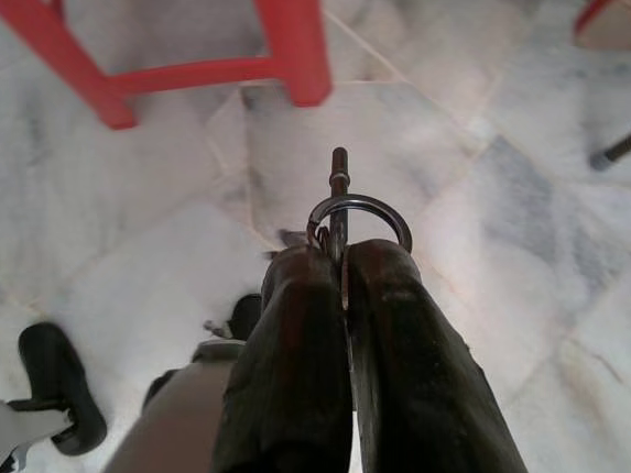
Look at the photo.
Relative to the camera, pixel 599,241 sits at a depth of 658 millimeters.
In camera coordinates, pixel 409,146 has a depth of 652 millimeters.
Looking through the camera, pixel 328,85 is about 625 millimeters away.
